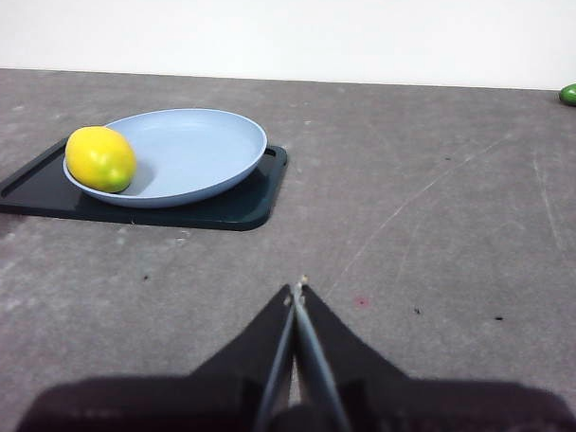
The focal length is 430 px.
between the spot at column 189, row 200 and the spot at column 382, row 116 which is further from camera -> spot at column 382, row 116
Can you tell me whether the spot at column 547, row 239 or the spot at column 551, row 155 is closer to the camera? -> spot at column 547, row 239
Depth comparison between the spot at column 183, row 347 and the spot at column 74, row 155: which is farther? -> spot at column 74, row 155
What's the distance to the spot at column 189, row 7 from the camera position, in inches? Number only. -> 28.3
